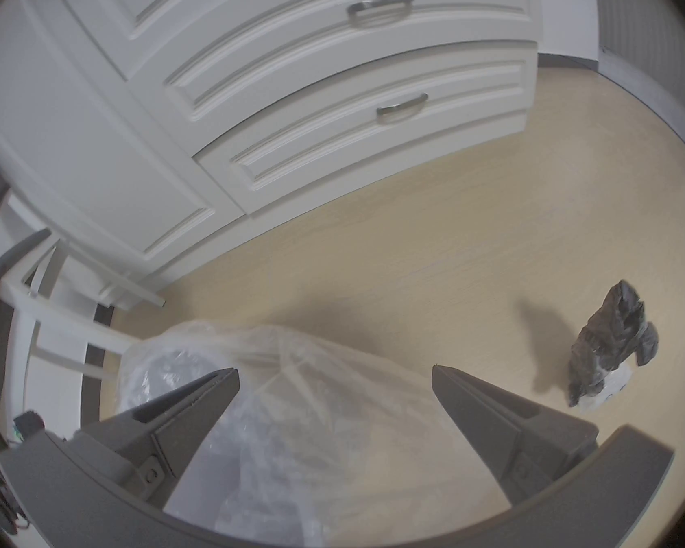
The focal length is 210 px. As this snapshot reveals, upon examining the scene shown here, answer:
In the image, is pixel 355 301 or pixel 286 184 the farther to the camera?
pixel 286 184

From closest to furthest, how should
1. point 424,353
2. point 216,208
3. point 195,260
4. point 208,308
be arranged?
point 424,353
point 216,208
point 208,308
point 195,260

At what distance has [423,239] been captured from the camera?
0.380 meters

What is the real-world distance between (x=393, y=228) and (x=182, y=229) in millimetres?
496

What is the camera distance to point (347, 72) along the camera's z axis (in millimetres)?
258

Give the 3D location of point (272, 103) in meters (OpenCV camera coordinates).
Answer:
(-0.111, -0.279, 0.272)

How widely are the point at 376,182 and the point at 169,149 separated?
0.450 meters

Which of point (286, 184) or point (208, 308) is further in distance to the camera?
point (208, 308)

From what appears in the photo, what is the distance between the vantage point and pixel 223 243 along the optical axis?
0.518m

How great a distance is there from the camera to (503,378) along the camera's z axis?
23.9cm

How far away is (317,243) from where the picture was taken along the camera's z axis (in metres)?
0.455

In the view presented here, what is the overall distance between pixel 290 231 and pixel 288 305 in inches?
7.60

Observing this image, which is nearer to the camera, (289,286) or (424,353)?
(424,353)

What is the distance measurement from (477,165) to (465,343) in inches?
16.01

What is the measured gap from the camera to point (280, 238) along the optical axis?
503mm

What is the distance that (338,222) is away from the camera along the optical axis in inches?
18.30

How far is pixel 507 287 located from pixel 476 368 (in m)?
0.138

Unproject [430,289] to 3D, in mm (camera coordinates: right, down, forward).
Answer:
(145, 26, 333)

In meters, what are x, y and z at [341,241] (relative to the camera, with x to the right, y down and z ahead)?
(-0.002, -0.069, 0.438)

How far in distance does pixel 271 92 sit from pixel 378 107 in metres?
0.194

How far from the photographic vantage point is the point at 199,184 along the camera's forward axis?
1.160ft

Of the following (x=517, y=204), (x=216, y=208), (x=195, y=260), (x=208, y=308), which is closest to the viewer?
(x=517, y=204)

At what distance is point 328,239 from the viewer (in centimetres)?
45.0
